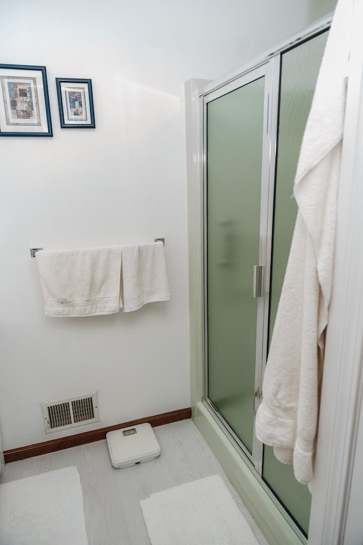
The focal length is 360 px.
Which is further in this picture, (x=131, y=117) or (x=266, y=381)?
(x=131, y=117)

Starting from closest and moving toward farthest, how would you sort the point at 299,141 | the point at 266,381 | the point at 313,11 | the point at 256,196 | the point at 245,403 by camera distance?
the point at 266,381 < the point at 299,141 < the point at 256,196 < the point at 245,403 < the point at 313,11

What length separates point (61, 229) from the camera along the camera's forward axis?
1.69 meters

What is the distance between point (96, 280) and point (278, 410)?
1085 millimetres

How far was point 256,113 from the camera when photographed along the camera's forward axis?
1290 mm

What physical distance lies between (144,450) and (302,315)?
136cm

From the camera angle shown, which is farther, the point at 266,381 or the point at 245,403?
the point at 245,403

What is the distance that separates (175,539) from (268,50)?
183 cm

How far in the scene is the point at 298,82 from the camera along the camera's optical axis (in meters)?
1.08

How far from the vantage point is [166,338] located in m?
2.00

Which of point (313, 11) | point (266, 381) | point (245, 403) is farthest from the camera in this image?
point (313, 11)

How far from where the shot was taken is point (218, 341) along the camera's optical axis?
180 cm

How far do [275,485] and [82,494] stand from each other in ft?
2.85

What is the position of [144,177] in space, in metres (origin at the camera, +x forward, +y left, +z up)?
(1.77, 0.18, 0.47)

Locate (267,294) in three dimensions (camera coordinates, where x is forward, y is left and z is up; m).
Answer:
(1.32, -0.32, -0.08)

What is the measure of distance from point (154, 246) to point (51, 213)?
51 cm

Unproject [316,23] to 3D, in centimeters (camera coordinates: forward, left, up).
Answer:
(98, -37, 68)

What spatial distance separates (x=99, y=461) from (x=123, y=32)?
2.06m

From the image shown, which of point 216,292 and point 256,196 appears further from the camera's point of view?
point 216,292

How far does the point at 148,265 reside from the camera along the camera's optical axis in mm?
1788

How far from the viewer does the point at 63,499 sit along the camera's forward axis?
1603 mm

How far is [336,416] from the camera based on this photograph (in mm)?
824

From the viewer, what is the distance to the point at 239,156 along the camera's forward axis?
4.66 feet
